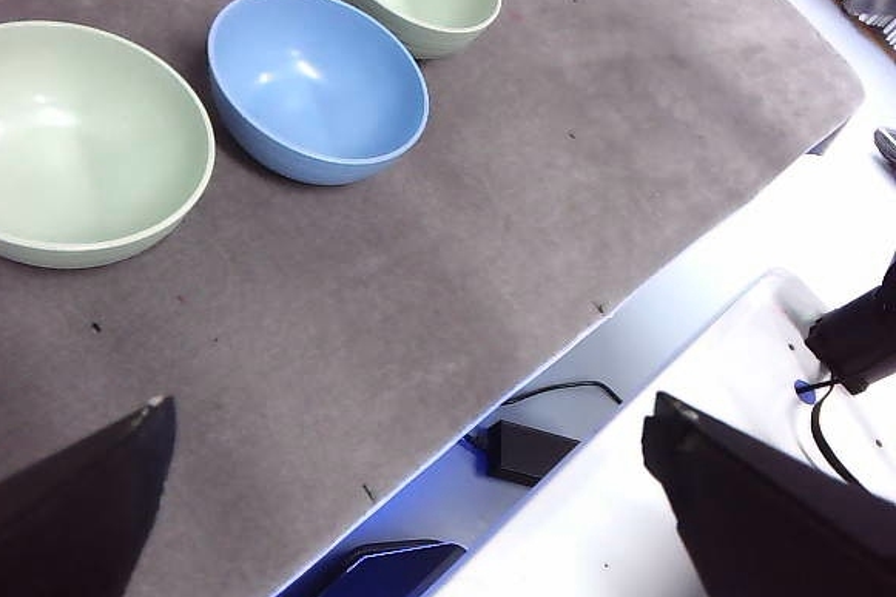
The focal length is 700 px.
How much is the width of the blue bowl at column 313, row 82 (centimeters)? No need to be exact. 14 centimeters or so.
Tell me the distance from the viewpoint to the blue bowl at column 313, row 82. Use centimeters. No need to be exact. Approximately 48 centimeters.
